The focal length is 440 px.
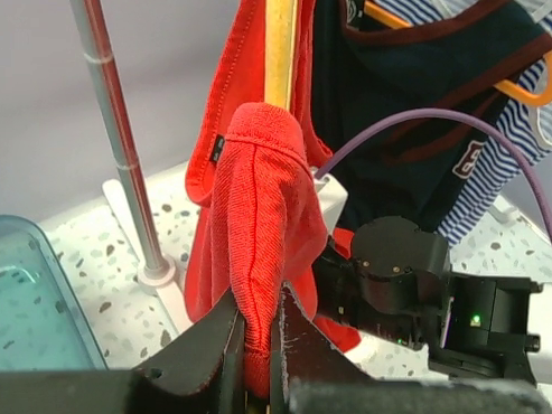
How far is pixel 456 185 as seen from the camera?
0.566 metres

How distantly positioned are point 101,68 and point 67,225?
0.419 metres

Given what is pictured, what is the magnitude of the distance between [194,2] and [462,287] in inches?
19.81

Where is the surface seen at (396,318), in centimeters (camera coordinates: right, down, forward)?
(9.9, 9.1, 35.2)

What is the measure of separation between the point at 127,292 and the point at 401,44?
0.490 meters

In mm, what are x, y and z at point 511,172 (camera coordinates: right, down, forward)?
(292, -43, 532)

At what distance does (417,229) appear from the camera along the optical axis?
320mm

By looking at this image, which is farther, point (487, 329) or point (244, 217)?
point (487, 329)

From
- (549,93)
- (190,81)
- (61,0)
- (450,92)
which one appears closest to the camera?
(549,93)

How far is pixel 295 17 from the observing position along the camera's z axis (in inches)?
4.47

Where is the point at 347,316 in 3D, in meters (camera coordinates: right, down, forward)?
(0.063, 0.096, 0.382)

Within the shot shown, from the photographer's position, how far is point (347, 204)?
63.2cm

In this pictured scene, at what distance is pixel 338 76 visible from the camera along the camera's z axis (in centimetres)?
54.5

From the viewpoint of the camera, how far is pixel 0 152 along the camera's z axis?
59.8 cm

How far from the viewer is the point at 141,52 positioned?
0.612 m

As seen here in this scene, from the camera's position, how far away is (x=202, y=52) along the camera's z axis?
0.667m

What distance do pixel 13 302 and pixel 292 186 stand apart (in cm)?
63.9

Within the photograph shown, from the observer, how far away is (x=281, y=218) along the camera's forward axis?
0.109m

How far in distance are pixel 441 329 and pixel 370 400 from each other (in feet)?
1.099

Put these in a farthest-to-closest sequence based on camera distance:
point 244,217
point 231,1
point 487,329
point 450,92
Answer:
point 231,1, point 450,92, point 487,329, point 244,217

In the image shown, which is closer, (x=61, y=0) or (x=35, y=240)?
(x=61, y=0)

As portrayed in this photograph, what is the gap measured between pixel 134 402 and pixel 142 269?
625mm

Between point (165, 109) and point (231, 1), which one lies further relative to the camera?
point (165, 109)
